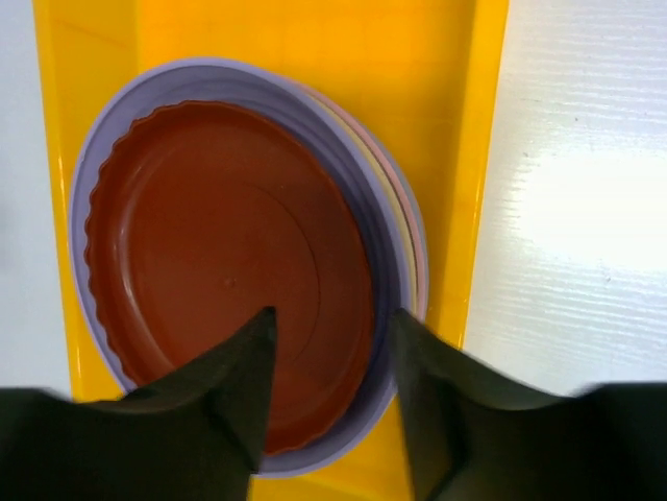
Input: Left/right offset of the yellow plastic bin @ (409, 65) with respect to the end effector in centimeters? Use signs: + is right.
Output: 4.1
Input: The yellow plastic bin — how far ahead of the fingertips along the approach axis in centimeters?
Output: 14.1
